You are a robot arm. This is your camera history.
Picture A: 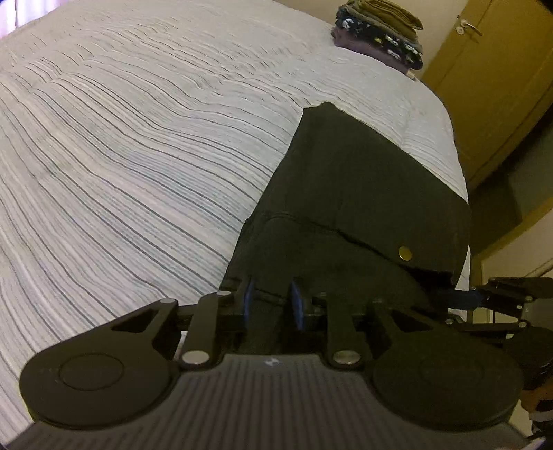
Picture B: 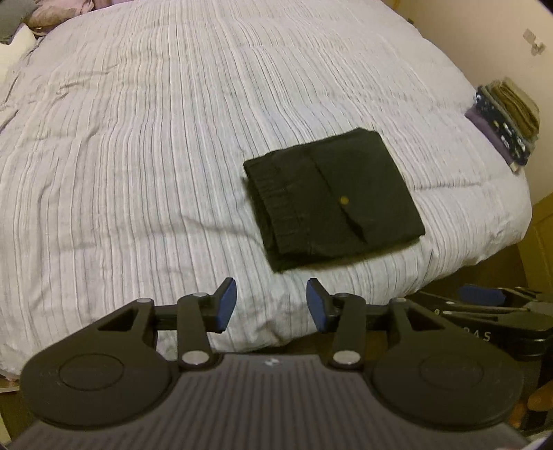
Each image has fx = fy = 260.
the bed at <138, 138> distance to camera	478 millimeters
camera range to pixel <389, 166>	506 millimeters
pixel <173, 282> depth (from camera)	381 millimeters
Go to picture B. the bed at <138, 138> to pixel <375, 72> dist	749 millimeters
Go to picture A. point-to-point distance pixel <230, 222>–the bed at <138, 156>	147 millimeters
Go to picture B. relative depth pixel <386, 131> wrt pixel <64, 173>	187 millimeters
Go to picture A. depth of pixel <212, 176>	269 millimeters
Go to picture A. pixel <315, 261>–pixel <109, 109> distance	352 millimeters
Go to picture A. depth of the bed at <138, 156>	268 millimeters
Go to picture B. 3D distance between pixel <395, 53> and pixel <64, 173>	1193 millimeters
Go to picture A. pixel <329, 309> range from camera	92 millimeters
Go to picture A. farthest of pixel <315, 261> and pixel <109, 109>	pixel <109, 109>
